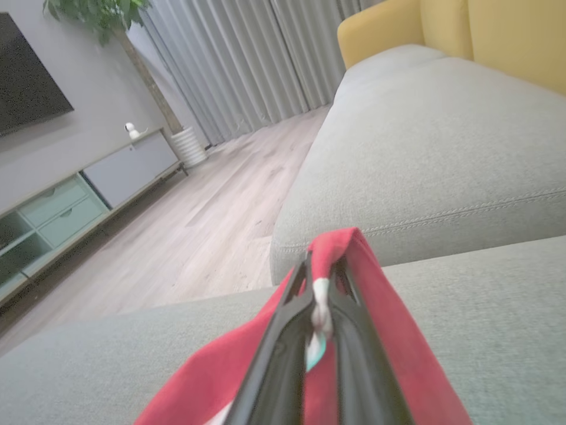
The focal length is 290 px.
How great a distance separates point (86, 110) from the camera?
2677mm

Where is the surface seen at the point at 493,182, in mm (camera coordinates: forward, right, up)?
(338, 264, 39)

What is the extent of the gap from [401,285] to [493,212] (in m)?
0.199

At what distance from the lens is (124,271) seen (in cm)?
159.1

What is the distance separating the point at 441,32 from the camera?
1418mm

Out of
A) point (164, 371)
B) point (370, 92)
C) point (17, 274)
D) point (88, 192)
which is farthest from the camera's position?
point (88, 192)

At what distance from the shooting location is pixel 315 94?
11.164ft

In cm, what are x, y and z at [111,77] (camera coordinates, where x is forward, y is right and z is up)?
(296.9, -158.7, 124.7)

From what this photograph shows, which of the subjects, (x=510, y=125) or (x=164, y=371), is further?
(x=510, y=125)

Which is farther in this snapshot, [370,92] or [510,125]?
[370,92]

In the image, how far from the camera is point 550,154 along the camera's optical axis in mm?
330

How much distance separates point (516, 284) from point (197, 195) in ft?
7.373

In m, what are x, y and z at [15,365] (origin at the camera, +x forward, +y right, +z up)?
(0.402, -0.361, -0.205)

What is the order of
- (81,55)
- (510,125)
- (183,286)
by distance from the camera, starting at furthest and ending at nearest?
(81,55), (183,286), (510,125)

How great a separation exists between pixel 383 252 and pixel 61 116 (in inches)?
114.44

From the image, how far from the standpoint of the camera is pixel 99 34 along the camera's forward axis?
292.1 cm

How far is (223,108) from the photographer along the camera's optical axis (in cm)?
377.4

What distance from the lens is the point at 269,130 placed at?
3.380 metres

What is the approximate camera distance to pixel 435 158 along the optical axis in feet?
1.369

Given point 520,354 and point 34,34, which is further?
point 34,34

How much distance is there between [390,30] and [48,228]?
2634mm

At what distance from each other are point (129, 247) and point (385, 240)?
6.150ft

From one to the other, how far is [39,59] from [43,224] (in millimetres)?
1344
